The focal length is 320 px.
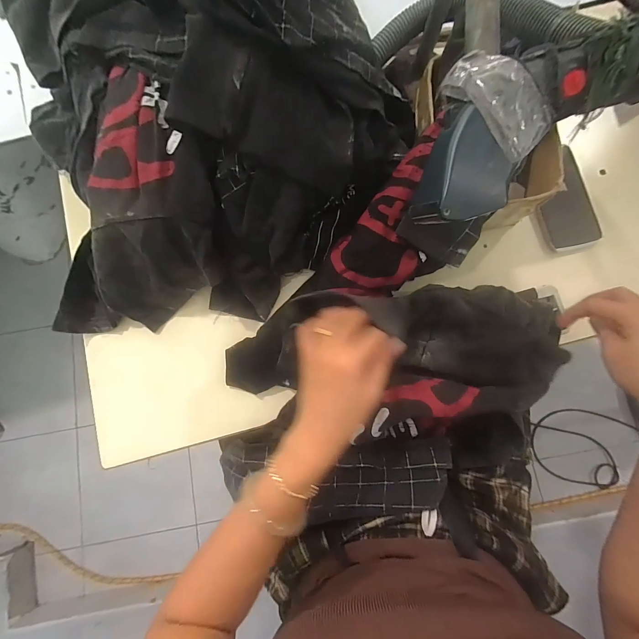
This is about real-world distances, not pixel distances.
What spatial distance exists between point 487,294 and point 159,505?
1199mm

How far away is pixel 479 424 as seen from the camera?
42.8 centimetres

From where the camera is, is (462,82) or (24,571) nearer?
(462,82)

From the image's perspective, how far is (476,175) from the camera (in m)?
0.21

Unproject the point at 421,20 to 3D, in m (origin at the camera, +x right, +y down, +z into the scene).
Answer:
(0.142, -0.418, 0.442)

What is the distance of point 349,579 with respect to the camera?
12.46 inches

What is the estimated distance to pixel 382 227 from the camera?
0.40 m

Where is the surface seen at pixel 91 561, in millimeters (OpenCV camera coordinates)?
(-771, 817, 1069)

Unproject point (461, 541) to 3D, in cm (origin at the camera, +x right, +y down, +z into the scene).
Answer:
(15.3, 23.9, 34.0)

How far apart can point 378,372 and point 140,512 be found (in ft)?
3.82

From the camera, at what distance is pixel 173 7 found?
11.98 inches

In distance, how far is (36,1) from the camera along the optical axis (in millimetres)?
343

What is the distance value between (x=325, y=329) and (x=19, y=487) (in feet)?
5.37

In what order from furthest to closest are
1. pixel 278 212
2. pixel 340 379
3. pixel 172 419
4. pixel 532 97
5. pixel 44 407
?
1. pixel 44 407
2. pixel 172 419
3. pixel 278 212
4. pixel 340 379
5. pixel 532 97

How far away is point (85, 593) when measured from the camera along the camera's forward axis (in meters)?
1.06

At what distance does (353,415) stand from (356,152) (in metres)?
0.30

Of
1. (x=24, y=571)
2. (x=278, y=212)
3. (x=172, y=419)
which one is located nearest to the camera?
(x=278, y=212)

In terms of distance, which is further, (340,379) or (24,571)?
(24,571)

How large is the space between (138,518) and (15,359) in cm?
82.9

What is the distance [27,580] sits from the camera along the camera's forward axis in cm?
102.8

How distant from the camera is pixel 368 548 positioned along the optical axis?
34.9cm

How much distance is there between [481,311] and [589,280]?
21.9 cm

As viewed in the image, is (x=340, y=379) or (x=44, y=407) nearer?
(x=340, y=379)
